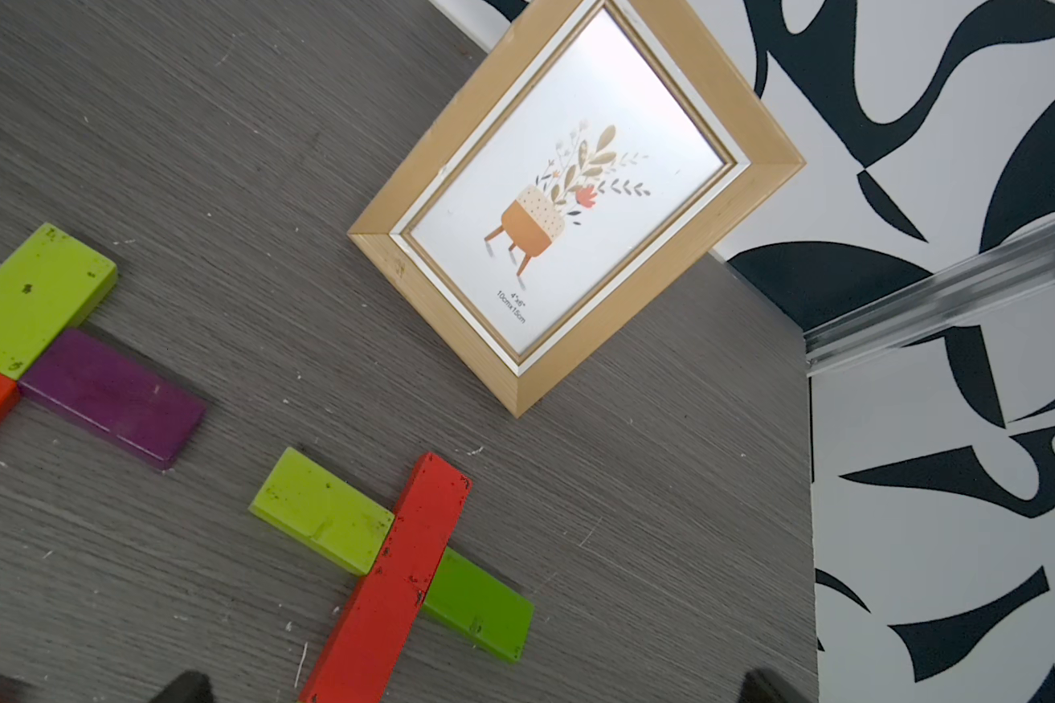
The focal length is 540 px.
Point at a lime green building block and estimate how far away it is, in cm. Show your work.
Pixel: (303, 502)
Opposite edges: (267, 477), (380, 545)
Span in pixels = √((380 - 267)² + (545 - 477)²) = 132 px
Actual span ≈ 5.8 cm
Depth = focal length · actual span / span in pixels = 540 · 5.8 / 132 = 23.7 cm
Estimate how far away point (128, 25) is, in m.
0.294
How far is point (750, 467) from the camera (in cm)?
45.3
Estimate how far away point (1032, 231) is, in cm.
46.3
